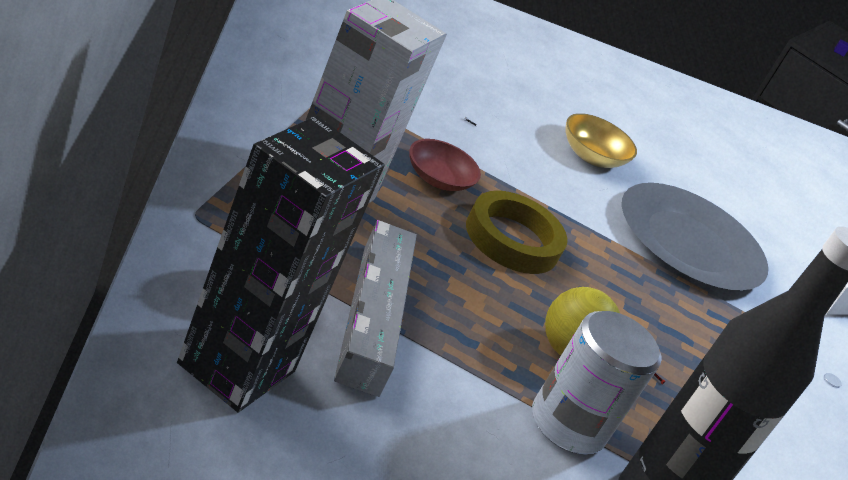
[request] is the camera less than 50 cm away from the can at (596,382)
A. No B. Yes
[reply] A.
[request] Which is the far one, the plate at (695,236) or the spot at pixel (656,380)?
A. the spot at pixel (656,380) B. the plate at (695,236)
[reply] B.
[request] Estimate how far from the lens the box at (376,76) is.
A. 207.5 cm B. 106.9 cm
[reply] B.
